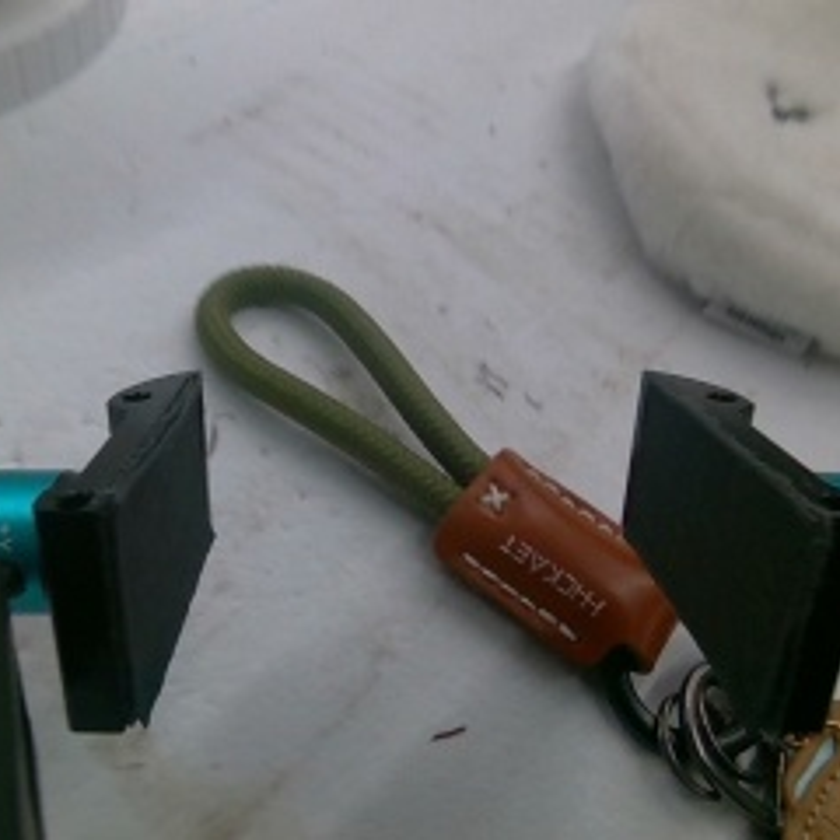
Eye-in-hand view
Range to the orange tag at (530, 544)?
Roughly 12.2cm.
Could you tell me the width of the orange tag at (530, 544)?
Roughly 2.2cm.
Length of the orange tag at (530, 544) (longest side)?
Roughly 3.9cm.
